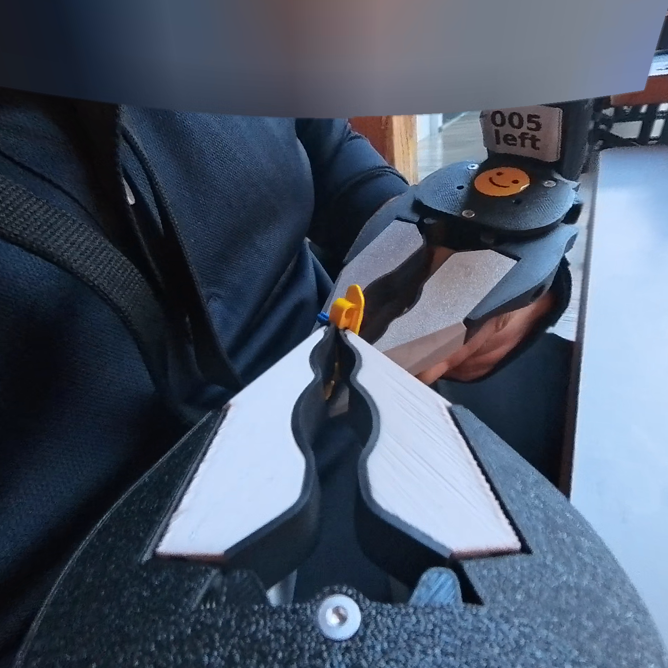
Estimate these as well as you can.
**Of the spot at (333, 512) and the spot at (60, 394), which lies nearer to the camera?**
spot at (60, 394)

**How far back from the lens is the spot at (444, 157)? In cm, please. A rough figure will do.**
387

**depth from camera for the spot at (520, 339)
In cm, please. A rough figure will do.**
22

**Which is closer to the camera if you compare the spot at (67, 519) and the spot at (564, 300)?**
spot at (67, 519)

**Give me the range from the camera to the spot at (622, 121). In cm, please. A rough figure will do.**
294

